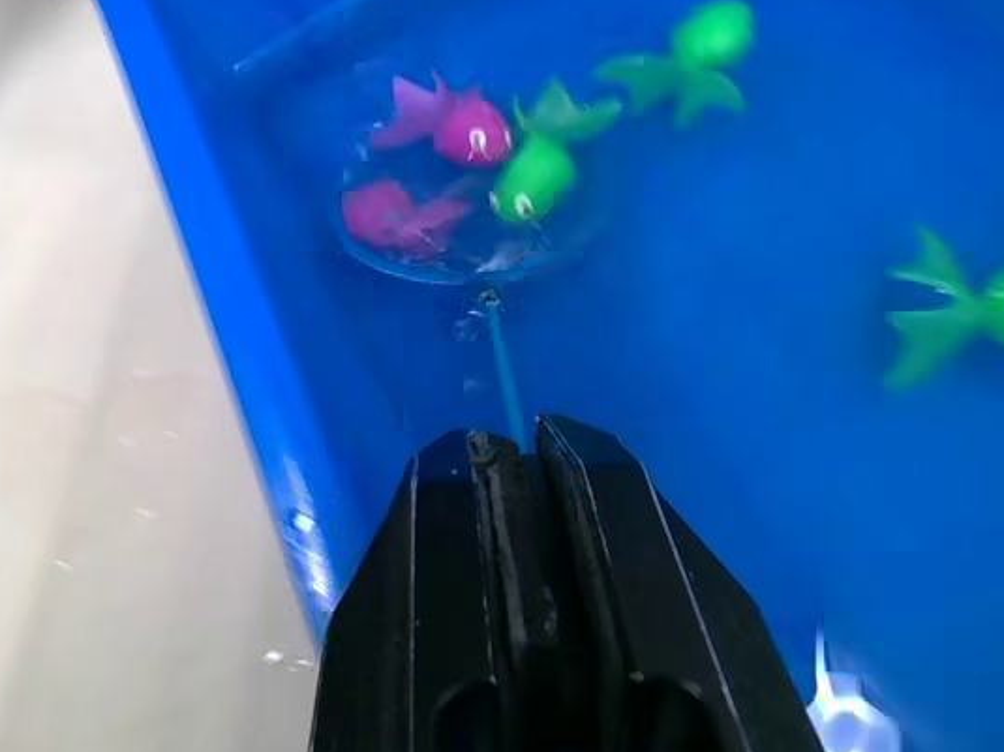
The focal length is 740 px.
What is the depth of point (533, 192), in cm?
16.8
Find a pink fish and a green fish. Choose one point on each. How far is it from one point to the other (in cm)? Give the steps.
Pink fish: at (470, 130), depth ~ 18.0 cm
Green fish: at (715, 36), depth ~ 17.4 cm
Difference across the image ~ 6.2 cm
Depth difference = 18.0 - 17.4 = 0.6 cm
Total distance = sqrt(difference across the image**2 + depth difference**2) = sqrt(6.2**2 + 0.6**2) = 6.2 cm
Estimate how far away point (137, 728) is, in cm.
17.2
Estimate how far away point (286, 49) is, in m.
0.201
